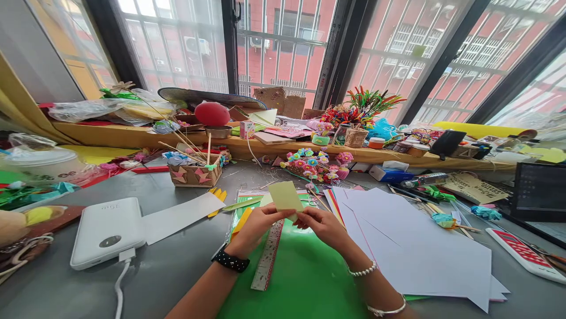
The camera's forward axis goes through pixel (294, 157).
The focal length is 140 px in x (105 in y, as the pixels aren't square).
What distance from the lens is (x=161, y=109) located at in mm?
672

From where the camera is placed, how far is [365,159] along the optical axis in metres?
0.610

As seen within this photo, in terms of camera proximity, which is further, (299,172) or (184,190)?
(299,172)

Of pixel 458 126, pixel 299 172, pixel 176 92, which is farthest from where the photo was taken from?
pixel 458 126

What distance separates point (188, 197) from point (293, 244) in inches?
12.01

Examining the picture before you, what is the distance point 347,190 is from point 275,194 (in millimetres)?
303

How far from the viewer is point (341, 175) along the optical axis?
1.843 ft

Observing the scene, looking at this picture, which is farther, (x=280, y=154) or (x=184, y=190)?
(x=280, y=154)

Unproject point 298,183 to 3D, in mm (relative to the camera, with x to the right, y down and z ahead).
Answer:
(13, 125, 499)

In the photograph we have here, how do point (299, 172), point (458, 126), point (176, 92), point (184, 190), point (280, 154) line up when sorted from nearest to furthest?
point (184, 190)
point (299, 172)
point (280, 154)
point (176, 92)
point (458, 126)

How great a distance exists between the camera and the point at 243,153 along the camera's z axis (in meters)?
0.650

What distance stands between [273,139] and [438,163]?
74.1cm

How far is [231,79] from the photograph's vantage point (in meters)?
0.948

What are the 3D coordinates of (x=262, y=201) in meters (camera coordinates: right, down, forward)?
(-0.088, 0.161, 0.382)

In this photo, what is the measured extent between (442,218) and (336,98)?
1035 millimetres

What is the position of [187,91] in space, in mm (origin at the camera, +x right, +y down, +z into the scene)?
(-562, -456, 732)

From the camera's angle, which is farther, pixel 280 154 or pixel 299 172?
pixel 280 154

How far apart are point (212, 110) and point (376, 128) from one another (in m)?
0.782

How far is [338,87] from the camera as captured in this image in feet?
3.260

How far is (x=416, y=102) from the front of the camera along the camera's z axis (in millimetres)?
1084

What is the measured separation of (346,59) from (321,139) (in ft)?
2.763

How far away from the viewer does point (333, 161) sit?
0.645m

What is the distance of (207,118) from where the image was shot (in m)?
0.513
